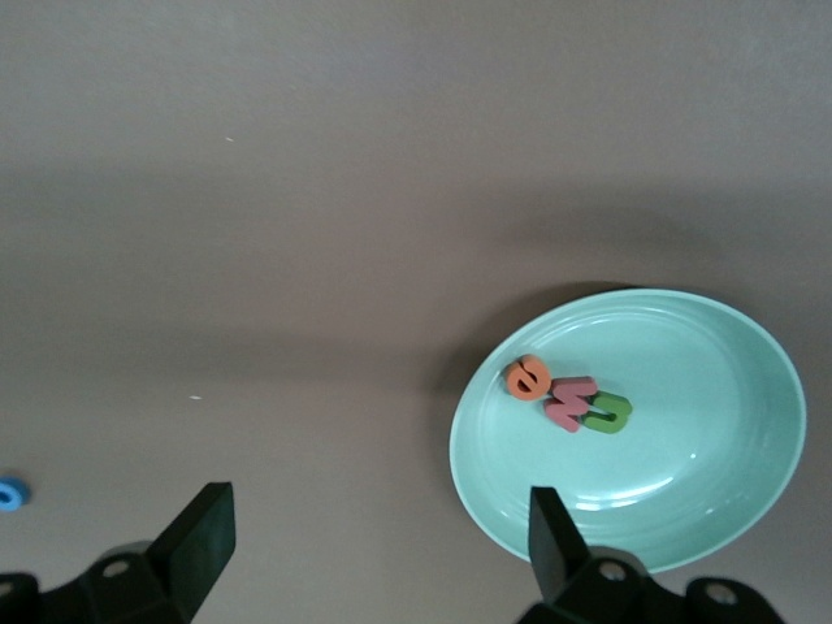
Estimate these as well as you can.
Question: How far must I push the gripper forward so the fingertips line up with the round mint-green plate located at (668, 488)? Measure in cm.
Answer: 14.9 cm.

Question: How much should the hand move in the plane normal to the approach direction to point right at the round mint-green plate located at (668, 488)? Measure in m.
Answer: Right by 0.173 m; down by 0.070 m.

